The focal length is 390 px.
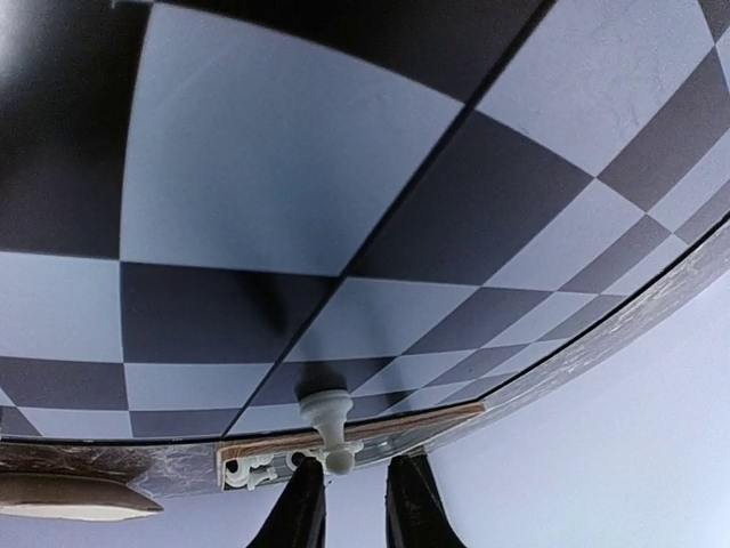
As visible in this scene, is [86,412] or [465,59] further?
[86,412]

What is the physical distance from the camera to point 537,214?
0.060 m

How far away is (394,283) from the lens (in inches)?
2.60

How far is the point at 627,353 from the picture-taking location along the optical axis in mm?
412

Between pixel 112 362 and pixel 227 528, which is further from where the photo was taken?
pixel 227 528

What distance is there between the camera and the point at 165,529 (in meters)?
0.428

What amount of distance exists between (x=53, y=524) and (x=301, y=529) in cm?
56.7

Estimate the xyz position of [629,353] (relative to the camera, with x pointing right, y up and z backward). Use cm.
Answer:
(35.3, -10.1, -41.1)

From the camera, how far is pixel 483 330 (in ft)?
0.329

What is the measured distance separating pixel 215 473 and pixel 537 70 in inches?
13.55

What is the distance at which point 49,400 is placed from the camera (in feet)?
0.229

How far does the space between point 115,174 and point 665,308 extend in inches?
16.41

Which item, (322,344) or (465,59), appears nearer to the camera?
(465,59)

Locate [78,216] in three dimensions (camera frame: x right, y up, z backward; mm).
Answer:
(-30, 6, -35)

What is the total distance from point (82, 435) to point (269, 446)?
9.8cm

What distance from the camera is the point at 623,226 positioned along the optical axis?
74 millimetres

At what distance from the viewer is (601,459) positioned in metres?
0.419
